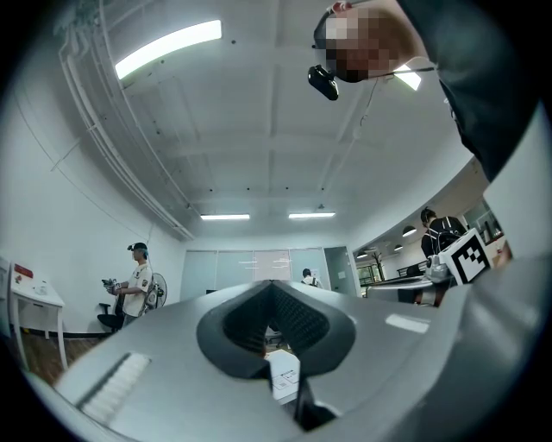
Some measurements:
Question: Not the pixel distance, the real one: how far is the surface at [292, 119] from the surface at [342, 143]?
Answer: 135.9 centimeters or so.

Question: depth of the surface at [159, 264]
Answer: About 277.1 centimeters from the camera.

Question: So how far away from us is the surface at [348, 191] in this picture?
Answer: That's 406.2 centimeters.

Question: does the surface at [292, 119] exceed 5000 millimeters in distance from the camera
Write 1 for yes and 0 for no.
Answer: 0

